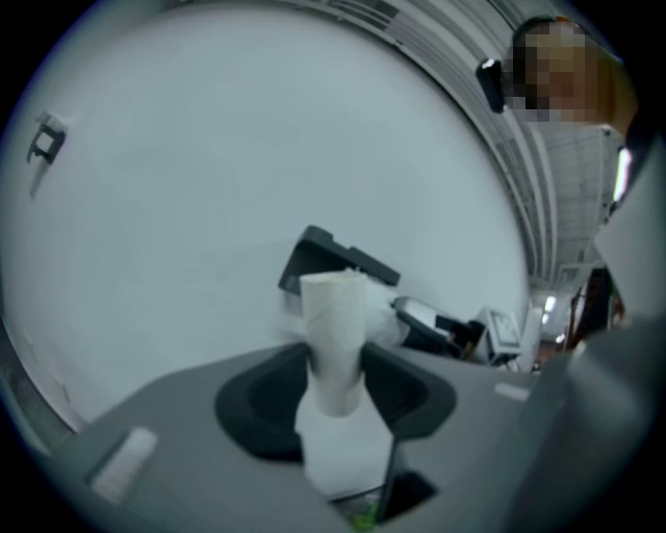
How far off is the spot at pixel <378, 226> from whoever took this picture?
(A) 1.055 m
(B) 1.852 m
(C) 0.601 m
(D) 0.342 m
D
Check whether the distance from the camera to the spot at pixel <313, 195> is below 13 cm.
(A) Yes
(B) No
B
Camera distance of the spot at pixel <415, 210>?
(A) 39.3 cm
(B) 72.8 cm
A
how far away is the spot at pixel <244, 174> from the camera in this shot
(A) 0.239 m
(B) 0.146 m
A
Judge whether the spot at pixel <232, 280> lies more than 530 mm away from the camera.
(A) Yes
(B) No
B
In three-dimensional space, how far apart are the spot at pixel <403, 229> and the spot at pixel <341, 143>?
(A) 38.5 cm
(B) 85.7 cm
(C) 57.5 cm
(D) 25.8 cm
D
